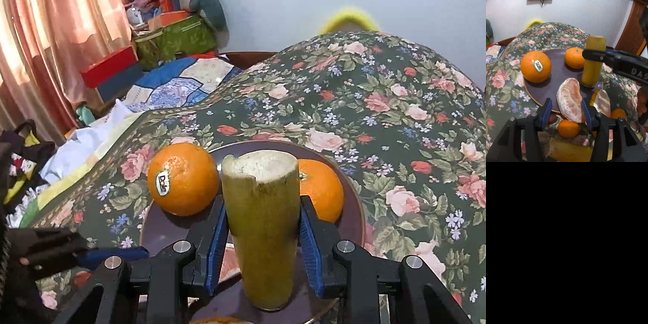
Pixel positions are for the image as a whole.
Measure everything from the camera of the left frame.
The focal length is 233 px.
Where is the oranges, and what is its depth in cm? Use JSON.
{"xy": [183, 180], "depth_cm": 18.1}
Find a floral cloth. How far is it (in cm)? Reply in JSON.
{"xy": [398, 123], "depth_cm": 29.8}
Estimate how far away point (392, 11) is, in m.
0.962
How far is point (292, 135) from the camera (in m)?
0.301
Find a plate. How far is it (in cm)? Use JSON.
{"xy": [354, 228], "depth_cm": 16.2}
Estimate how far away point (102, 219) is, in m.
0.210
